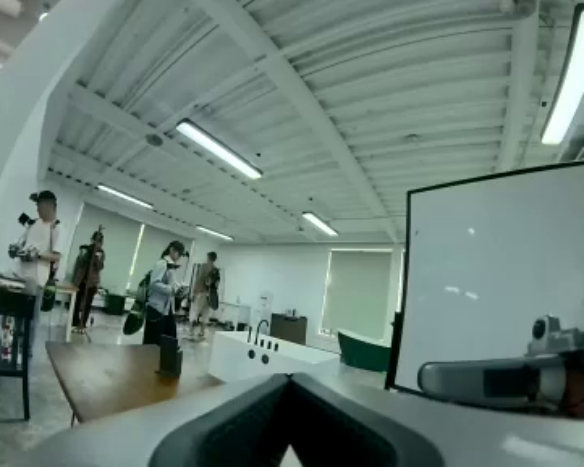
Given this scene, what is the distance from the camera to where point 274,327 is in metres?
4.926

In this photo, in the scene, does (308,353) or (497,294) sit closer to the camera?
(497,294)

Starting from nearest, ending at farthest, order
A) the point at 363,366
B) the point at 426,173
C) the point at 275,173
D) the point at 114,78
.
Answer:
1. the point at 114,78
2. the point at 426,173
3. the point at 275,173
4. the point at 363,366

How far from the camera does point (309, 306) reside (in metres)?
4.887

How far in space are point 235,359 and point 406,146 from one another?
10.156ft

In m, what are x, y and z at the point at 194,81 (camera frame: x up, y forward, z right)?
(1.475, 2.040, -0.909)

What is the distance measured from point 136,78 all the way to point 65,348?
248.4 centimetres

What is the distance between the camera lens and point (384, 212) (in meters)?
3.887

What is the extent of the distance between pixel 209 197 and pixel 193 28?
3488 mm

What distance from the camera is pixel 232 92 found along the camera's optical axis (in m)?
2.145

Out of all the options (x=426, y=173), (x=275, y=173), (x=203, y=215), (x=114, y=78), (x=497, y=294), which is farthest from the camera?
(x=203, y=215)

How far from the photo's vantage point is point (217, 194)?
4.555 m

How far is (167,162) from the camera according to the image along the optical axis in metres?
3.577

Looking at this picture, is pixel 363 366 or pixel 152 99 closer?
pixel 152 99

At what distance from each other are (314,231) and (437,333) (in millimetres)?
4192

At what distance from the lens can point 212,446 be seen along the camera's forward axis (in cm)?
5.3

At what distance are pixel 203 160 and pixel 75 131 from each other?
7.034 feet

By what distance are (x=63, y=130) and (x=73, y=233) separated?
2.634 meters

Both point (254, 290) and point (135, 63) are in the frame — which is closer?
point (135, 63)

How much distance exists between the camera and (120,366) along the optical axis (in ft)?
2.542

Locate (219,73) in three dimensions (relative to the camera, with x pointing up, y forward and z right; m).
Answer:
(1.465, 1.949, -0.640)

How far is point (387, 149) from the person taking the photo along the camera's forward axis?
259.8cm

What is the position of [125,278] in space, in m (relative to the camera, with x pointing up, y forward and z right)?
(-0.990, 4.725, -3.737)
